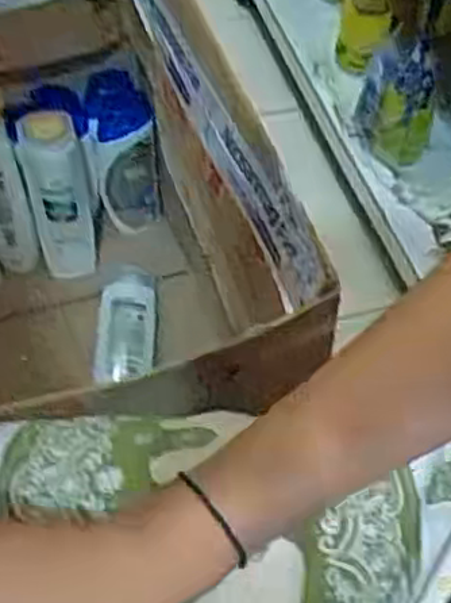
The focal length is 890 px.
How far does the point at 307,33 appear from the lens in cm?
158.3

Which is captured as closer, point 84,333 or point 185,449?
point 185,449

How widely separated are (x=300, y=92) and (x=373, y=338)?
999 mm

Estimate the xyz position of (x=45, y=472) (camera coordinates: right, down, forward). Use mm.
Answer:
(-80, 76, 392)

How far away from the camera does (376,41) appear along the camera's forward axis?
126.6 centimetres

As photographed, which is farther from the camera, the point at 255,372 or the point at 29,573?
the point at 255,372

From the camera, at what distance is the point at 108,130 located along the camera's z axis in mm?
919

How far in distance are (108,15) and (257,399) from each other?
17.49 inches

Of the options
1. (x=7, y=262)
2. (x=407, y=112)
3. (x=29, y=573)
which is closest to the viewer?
(x=29, y=573)

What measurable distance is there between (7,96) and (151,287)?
0.222m

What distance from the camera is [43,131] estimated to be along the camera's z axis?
0.823 metres

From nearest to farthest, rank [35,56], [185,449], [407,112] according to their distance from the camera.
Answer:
[185,449]
[35,56]
[407,112]

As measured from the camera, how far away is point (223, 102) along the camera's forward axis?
0.618 metres

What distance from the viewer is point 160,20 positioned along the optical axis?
28.17 inches

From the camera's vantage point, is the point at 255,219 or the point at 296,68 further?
the point at 296,68

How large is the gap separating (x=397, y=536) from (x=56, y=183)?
57.4 cm

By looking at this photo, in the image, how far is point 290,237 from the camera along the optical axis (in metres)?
0.563

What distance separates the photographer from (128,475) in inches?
15.52

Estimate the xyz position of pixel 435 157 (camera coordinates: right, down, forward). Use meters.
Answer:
(0.280, -0.190, 1.201)

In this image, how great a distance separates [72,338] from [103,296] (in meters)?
0.065

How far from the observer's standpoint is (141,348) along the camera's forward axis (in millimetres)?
852

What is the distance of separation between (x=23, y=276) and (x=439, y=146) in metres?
0.587

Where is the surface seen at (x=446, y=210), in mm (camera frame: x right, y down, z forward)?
(292, -120, 1184)
